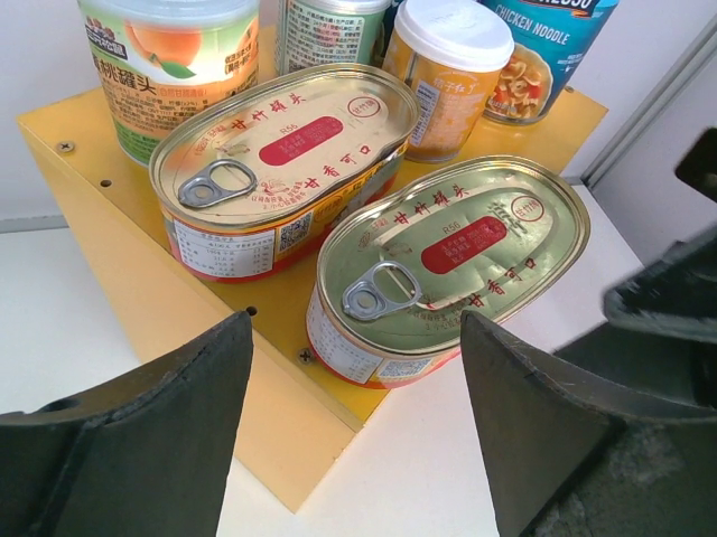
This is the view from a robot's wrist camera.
Distance from the claw tips to the tin at column 478, row 235 is estimated at 7.8 cm.
Taken left-right from the claw, the small can at column 319, row 33 is located 2.1 cm to the left.
Ignoring sideways offset, the small can at column 319, row 33 is ahead of the fingertips along the approach axis by 18.2 cm.
